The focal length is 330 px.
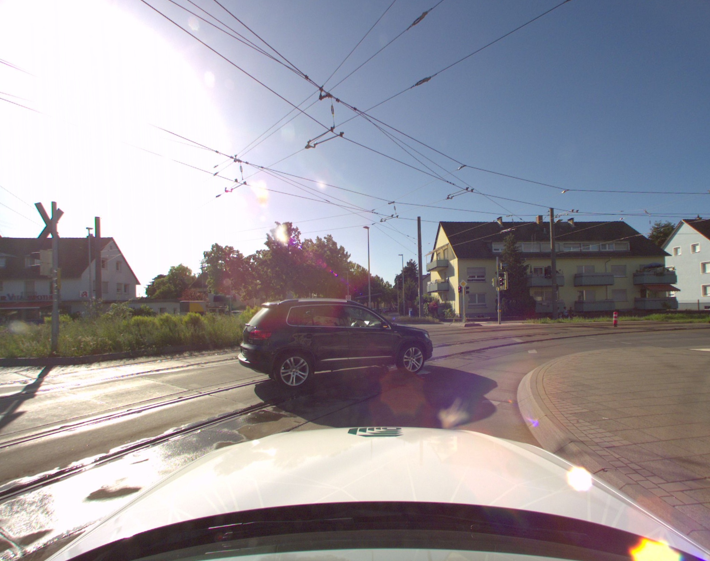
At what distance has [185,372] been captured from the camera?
7.82 m

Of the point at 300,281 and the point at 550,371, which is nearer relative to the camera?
the point at 550,371

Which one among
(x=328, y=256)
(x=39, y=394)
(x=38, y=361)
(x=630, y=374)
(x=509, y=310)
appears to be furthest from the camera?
(x=328, y=256)

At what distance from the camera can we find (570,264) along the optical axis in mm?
35450

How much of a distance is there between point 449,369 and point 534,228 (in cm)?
3917

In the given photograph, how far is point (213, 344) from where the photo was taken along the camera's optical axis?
12.2 metres

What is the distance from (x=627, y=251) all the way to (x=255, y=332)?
4461 centimetres

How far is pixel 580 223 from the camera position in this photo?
4110 cm

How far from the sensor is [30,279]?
36.9 m

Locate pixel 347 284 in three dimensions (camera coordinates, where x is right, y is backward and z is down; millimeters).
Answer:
(-1329, -62915, 946)

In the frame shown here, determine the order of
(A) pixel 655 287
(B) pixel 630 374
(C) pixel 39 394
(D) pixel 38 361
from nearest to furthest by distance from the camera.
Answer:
(B) pixel 630 374 < (C) pixel 39 394 < (D) pixel 38 361 < (A) pixel 655 287

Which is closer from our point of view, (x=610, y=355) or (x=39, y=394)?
(x=39, y=394)

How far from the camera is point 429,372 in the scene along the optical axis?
7062 mm

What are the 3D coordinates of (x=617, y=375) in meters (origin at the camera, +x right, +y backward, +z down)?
(4.61, -5.40, 1.64)

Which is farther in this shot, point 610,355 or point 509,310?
point 509,310

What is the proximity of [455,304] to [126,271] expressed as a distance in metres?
42.3

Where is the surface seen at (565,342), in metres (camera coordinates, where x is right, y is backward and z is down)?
(7.74, -11.51, 2.23)

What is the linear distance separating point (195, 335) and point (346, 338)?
26.7 feet

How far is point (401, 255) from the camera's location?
45.4 meters

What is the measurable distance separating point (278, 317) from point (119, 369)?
5263 mm

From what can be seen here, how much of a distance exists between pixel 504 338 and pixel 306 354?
9.87 m

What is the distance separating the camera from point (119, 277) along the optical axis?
43.3m

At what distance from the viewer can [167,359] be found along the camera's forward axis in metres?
9.87
